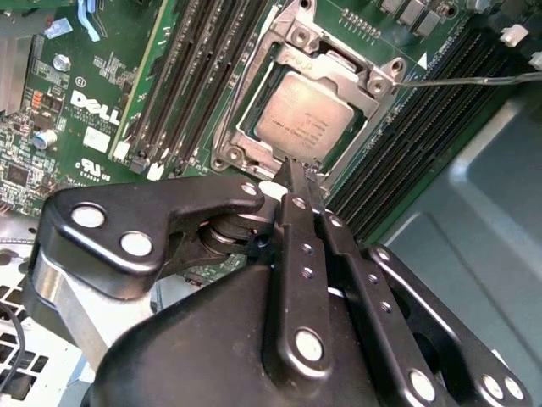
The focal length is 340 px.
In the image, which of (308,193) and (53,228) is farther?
(308,193)

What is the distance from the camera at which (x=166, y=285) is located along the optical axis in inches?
10.55

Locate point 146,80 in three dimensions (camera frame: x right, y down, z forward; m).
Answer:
(-0.057, -0.056, 0.153)

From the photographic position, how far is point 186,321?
0.062 metres

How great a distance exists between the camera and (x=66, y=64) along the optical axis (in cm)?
16.7

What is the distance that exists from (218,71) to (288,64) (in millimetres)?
35

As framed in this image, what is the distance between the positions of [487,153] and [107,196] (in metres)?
0.194

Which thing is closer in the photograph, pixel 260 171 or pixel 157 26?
pixel 157 26

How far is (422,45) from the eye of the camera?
0.165 meters

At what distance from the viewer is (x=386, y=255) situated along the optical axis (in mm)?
118

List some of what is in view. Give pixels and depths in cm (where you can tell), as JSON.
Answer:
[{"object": "thin metal locking lever", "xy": [474, 80]}, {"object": "cpu", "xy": [305, 119], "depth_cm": 17.6}]

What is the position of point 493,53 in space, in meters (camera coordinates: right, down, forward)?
(0.111, -0.073, 0.165)

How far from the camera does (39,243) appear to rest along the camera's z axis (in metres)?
0.070

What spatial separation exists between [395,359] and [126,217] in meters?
0.065

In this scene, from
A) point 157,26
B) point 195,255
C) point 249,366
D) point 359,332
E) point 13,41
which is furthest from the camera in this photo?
point 13,41

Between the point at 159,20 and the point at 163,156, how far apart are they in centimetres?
7.4

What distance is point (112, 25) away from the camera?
0.521 ft

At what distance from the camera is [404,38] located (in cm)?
16.3
